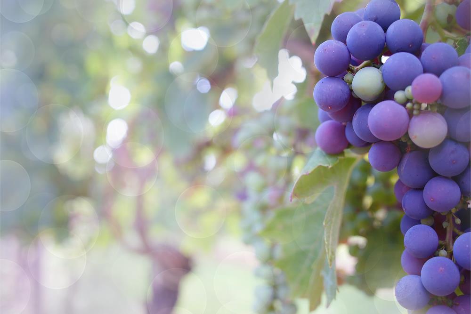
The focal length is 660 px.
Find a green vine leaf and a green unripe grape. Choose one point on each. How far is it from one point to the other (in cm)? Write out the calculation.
Green vine leaf: pixel (318, 182), depth ≈ 28.8 cm
Green unripe grape: pixel (368, 84), depth ≈ 24.1 cm
Gap in the image plane ≈ 4.0 cm
Depth gap = 28.8 - 24.1 = 4.7 cm
Total distance = √(gap in the image plane² + depth gap²) = √(4.0² + 4.7²) = 6.2 cm
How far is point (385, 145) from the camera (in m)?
0.249
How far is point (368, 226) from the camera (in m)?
0.371
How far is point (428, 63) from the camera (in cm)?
23.6
